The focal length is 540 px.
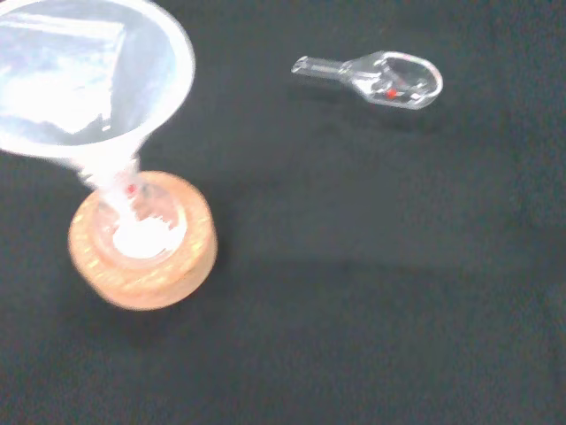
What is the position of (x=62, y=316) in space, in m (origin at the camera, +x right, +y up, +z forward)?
(-0.126, -0.059, 0.309)

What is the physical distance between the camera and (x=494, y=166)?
1.209ft

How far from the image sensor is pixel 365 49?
41.9 cm

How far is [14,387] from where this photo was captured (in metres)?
0.29

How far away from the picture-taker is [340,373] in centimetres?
29.8

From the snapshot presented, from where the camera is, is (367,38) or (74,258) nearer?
(74,258)

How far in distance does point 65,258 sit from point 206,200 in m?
0.09

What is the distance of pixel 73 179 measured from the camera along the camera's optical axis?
0.35m

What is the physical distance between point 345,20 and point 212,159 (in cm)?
16.7

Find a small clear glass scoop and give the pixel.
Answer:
(388, 80)

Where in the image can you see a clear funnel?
[87, 80]

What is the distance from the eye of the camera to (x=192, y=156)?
364mm

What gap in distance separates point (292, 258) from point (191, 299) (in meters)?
0.07

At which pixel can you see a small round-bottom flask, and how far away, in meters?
(132, 232), 0.292 meters

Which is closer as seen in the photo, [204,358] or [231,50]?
[204,358]

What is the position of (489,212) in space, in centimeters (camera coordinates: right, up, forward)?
(13.1, 0.0, 35.0)

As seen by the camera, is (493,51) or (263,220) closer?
(263,220)

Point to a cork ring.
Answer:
[173, 274]

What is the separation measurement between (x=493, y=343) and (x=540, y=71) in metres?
0.22

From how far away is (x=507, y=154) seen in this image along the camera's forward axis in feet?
1.23

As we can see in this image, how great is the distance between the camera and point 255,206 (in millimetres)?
347
